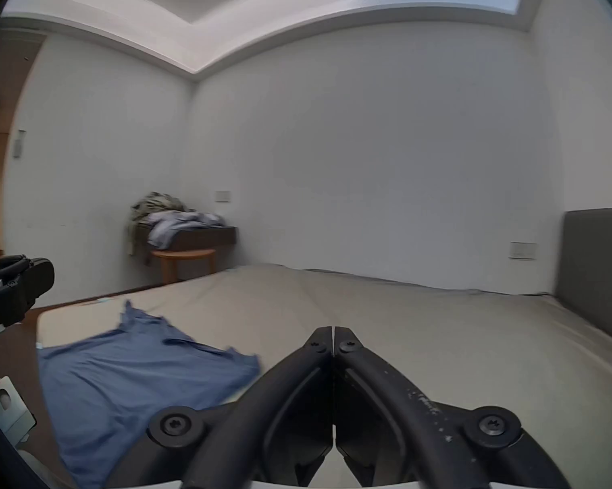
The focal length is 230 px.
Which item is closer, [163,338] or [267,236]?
[163,338]

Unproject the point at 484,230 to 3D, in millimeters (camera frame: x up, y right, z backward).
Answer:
(63, 964, -986)

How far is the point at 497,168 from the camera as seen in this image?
905mm

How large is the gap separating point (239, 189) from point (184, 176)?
0.883 metres

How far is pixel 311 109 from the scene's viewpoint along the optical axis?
1407 mm

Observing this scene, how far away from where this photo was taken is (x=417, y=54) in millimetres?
1011

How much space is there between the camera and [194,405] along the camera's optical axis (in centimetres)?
36.9

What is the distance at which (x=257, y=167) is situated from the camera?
1662 millimetres

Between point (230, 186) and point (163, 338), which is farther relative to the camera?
point (230, 186)

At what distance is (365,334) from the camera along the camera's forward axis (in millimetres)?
700

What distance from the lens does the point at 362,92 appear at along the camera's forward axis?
1.225 meters

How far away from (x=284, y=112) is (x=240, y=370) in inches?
64.08

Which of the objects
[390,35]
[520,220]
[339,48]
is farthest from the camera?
[339,48]

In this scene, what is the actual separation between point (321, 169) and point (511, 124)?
1240mm

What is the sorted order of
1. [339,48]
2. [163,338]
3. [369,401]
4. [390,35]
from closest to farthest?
[369,401]
[163,338]
[390,35]
[339,48]

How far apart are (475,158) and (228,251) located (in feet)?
6.294

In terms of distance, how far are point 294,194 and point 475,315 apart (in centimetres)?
128.1

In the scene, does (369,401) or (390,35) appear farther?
(390,35)

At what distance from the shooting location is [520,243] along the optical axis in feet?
2.884

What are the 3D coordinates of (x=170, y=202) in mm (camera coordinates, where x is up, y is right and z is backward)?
(346, -1211, -1803)

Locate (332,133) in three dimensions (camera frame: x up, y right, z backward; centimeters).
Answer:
(71.9, 15.7, -135.4)

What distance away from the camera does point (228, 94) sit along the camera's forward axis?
1.783 meters

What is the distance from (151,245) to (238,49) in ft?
5.983
